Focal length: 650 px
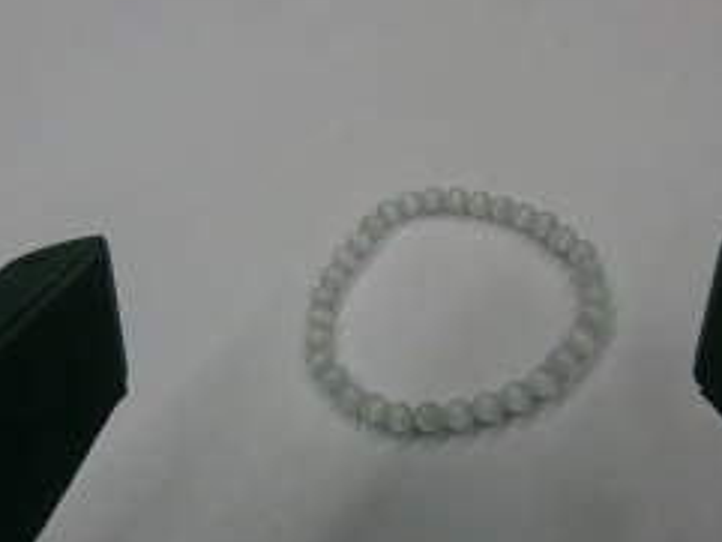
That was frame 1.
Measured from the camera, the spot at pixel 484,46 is 198 millimeters away.
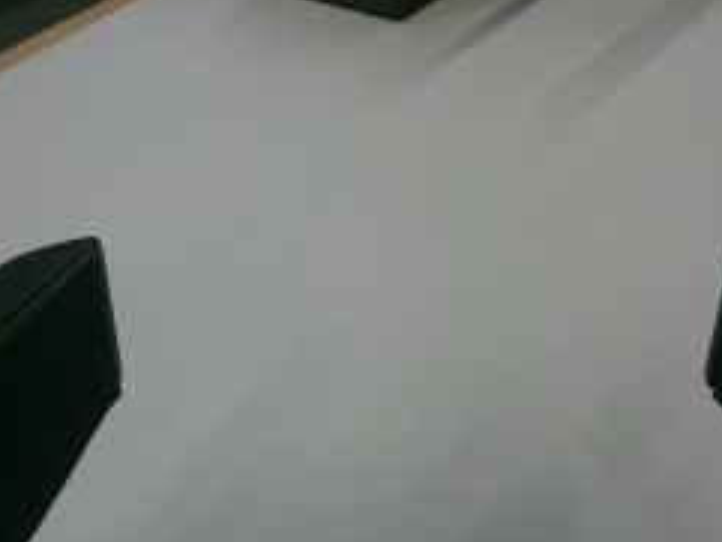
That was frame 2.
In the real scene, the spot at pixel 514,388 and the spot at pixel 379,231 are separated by 73 millimeters, point to point.
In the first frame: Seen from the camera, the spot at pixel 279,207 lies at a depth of 177 millimeters.
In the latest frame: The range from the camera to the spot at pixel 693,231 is 180 millimeters.
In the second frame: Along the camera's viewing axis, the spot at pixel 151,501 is 154 millimeters out.
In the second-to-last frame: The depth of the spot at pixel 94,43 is 261 millimeters.
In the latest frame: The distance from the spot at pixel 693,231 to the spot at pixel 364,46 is 184 millimeters.
